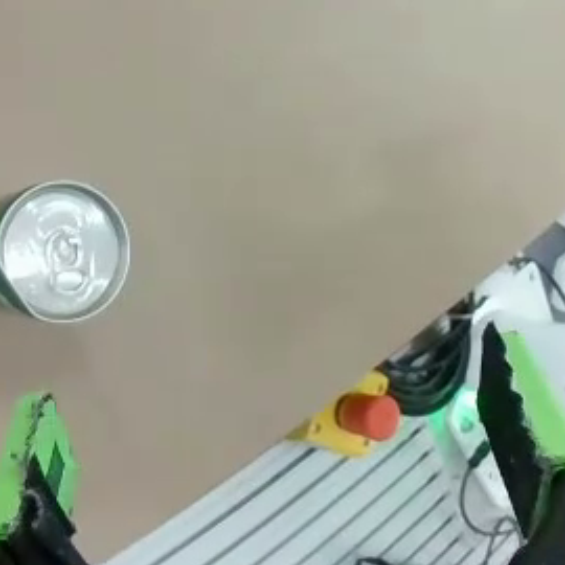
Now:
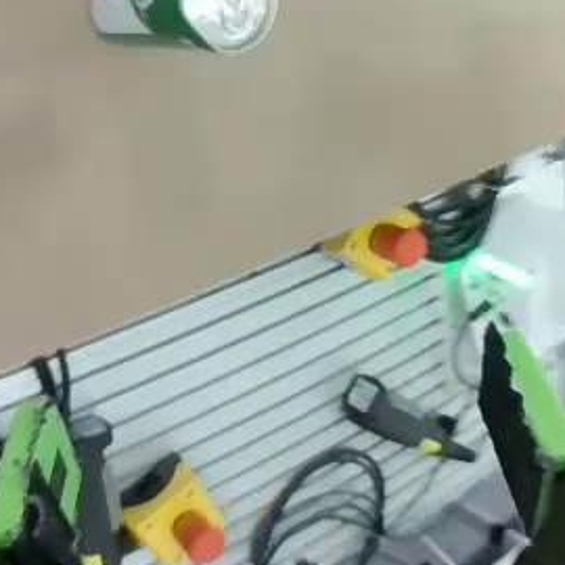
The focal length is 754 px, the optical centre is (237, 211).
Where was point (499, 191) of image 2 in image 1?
[471, 317]
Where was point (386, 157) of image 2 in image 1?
[326, 331]
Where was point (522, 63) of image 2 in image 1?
[462, 176]
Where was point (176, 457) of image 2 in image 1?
out of view
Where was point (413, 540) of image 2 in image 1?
out of view
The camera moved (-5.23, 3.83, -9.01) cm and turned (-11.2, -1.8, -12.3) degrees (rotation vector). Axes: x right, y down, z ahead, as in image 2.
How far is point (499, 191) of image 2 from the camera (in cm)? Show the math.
Same point in image 1: (471, 317)
Lens distortion: too large to triangulate
Depth by eye ≈ 84.5 cm
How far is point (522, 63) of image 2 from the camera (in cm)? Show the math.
Same point in image 1: (462, 176)
Lens distortion: too large to triangulate
Depth by eye ≈ 66.8 cm
